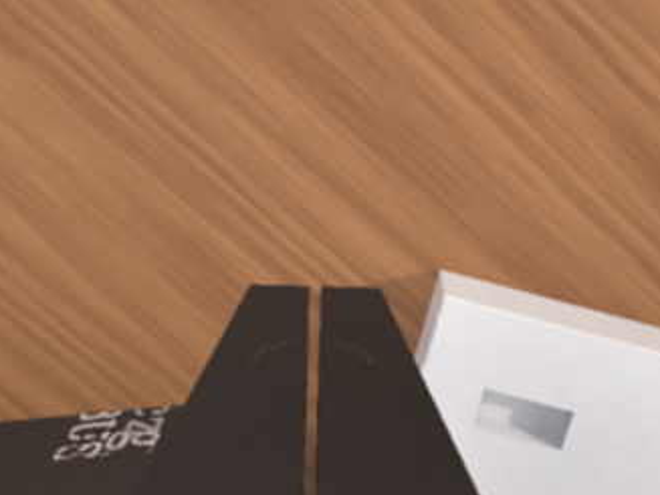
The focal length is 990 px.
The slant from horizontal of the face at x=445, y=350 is 0 deg.
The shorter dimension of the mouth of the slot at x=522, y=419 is 0.4in.
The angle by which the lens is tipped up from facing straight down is 18 deg.
